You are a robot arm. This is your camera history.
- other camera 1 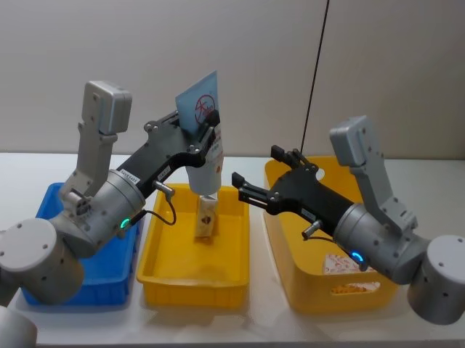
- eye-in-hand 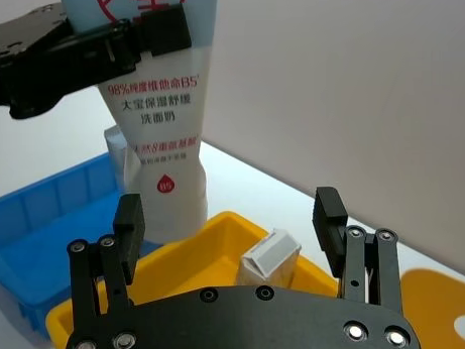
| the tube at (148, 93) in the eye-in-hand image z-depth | 19 cm |
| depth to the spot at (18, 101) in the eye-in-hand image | 15 cm |
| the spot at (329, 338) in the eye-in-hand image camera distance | 10 cm |
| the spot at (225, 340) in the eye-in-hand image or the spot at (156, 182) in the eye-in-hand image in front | The spot at (225, 340) in the eye-in-hand image |
